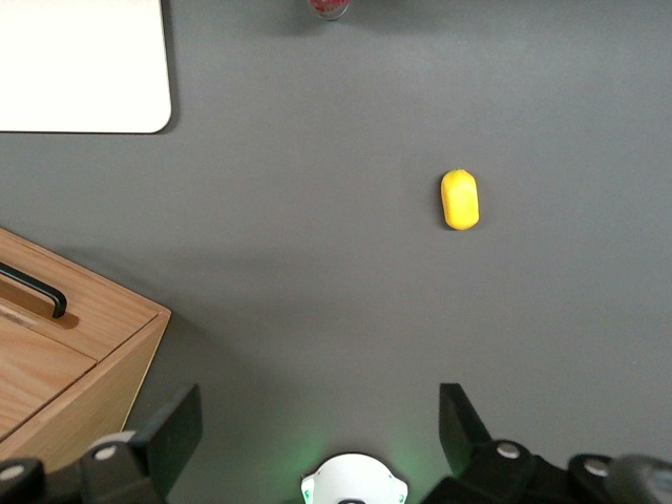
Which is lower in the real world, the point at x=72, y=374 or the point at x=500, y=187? the point at x=500, y=187
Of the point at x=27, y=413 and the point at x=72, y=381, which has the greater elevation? the point at x=27, y=413
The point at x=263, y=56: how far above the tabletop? 0.0 centimeters
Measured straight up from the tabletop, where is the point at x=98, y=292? 4.2 centimeters
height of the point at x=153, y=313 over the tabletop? 3.0 centimeters
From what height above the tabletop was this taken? 57.7 centimeters
